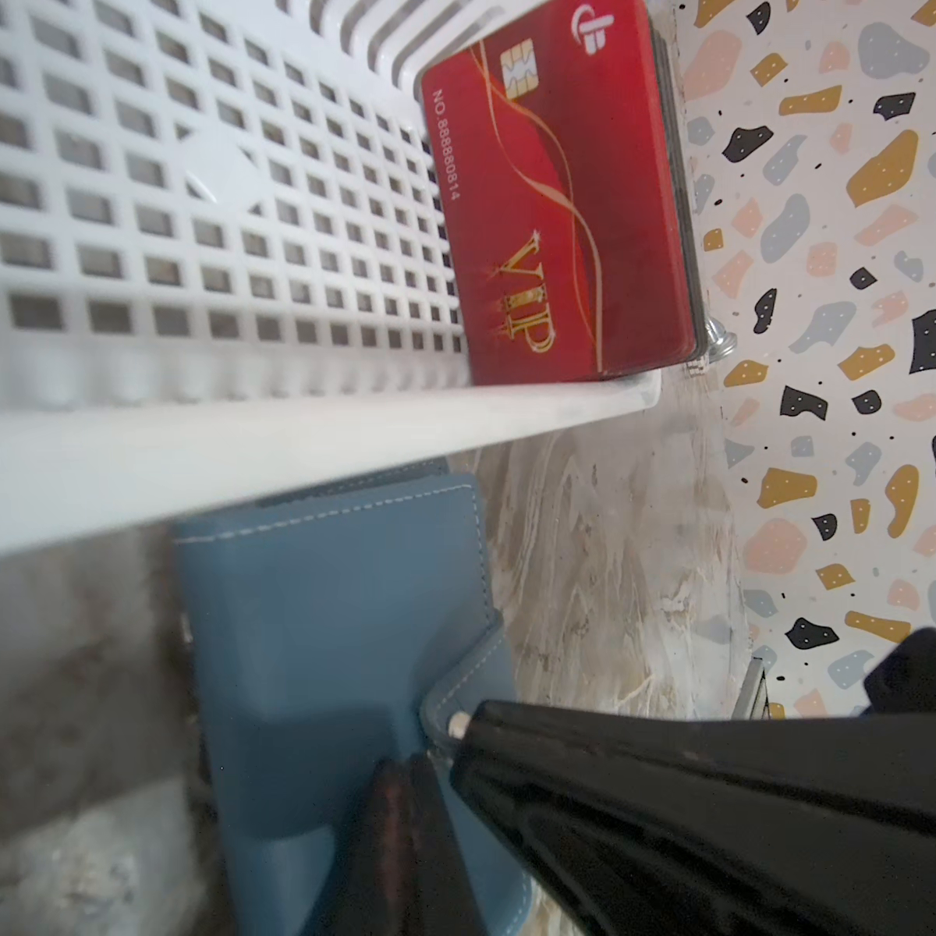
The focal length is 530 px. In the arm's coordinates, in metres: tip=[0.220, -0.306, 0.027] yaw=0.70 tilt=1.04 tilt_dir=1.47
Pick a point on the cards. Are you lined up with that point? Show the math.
Cards: at (546, 211)
Going straight down, the gripper lands at: (328, 775)
Offset right in the image ≈ 0.041 m
Offset up in the image ≈ 0.125 m
Image right, in the arm's axes = (cos(yaw), sin(yaw)) = (cos(0.70), sin(0.70)) = (0.765, 0.644)
Image up, in the arm's axes = (-sin(yaw), cos(yaw)) = (-0.644, 0.765)
Move = offset right · image right + offset up · image up = 0.041 · (0.765, 0.644) + 0.125 · (-0.644, 0.765) = (-0.049, 0.122) m
Goal = tip + move = (0.220, -0.306) + (-0.049, 0.122) = (0.171, -0.184) m
Length of the move = √((-0.049)² + 0.122²) = 0.131 m
Lined up (within 0.02 m)? 0.131 ≥ 0.02, so no
